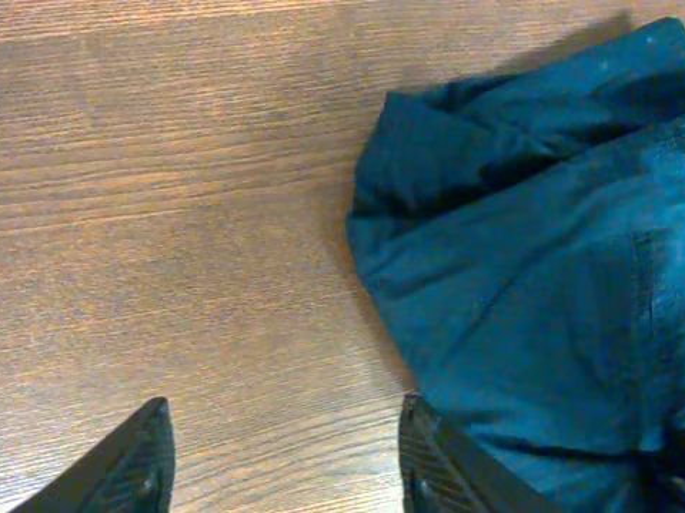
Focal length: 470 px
Lateral shift needed to align the end effector with the navy fabric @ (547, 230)? (in cm) Round it.

15 cm right

What distance along the pointing axis separates the jaws from the navy fabric? (in cm) Round it.

17 cm

